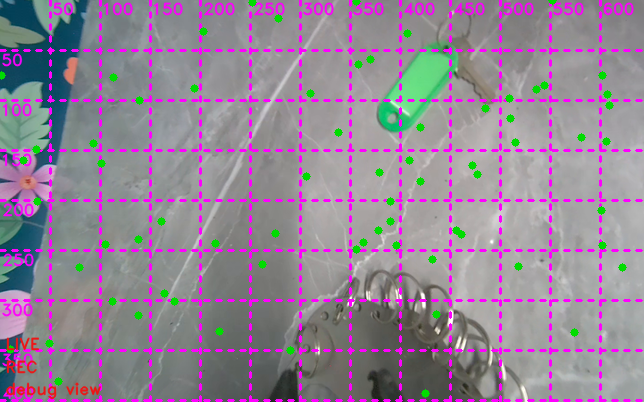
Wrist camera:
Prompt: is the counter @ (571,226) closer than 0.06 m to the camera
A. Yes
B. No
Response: B.

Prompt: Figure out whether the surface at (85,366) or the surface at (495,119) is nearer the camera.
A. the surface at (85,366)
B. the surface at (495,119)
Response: B.

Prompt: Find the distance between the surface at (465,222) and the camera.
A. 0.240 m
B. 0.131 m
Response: B.

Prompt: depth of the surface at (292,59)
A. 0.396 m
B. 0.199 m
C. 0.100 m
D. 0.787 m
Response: B.

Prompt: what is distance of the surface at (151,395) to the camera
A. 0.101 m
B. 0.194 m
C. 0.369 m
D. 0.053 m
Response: B.

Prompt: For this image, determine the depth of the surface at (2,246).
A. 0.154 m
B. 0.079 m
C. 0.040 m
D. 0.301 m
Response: D.

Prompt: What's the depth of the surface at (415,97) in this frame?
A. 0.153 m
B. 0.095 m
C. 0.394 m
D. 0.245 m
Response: A.

